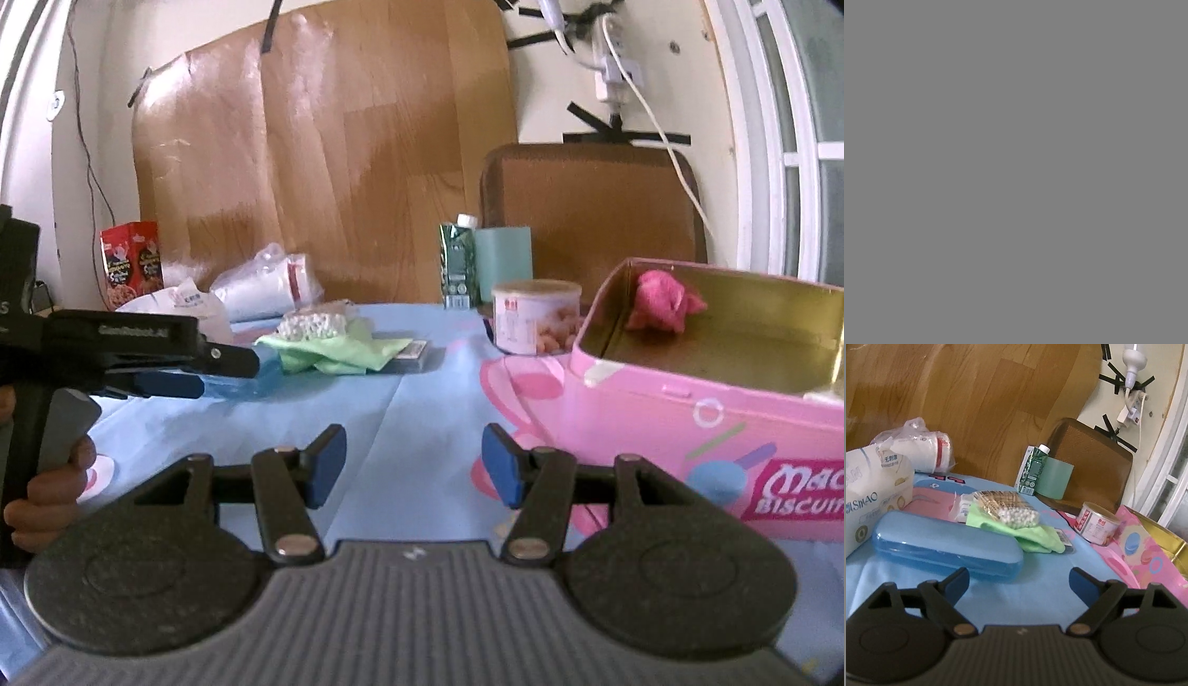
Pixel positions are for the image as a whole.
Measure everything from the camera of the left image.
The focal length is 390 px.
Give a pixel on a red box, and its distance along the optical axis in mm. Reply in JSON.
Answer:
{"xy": [132, 264], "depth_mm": 507}

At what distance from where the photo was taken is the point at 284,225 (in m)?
0.661

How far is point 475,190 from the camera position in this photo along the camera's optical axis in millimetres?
574

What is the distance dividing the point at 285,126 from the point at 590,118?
510 mm

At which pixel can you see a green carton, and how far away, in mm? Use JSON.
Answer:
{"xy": [460, 264], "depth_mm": 547}

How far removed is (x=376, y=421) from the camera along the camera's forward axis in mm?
263

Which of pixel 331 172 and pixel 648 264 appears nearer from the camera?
pixel 648 264

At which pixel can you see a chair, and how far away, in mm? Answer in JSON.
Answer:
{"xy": [592, 212], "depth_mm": 521}

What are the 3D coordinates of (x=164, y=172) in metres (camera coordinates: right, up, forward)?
(-0.524, 0.351, 0.660)

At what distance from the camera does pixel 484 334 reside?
41.3cm

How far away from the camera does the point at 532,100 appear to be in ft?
1.669

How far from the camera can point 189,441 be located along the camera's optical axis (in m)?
0.243

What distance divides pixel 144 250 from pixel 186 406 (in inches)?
15.68

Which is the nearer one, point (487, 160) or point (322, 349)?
point (322, 349)

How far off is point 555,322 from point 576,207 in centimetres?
29.0

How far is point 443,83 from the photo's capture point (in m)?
0.510

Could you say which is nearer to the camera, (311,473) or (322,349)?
(311,473)

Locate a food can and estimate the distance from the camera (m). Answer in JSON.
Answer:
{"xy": [536, 317], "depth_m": 0.329}

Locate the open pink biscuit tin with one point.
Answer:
(686, 401)

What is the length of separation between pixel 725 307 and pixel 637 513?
1.295 feet

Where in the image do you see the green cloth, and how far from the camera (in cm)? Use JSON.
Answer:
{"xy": [337, 354], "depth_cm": 33.7}

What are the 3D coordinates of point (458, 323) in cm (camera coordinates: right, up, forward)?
(5.5, 1.6, 46.1)

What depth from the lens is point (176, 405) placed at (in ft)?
0.979
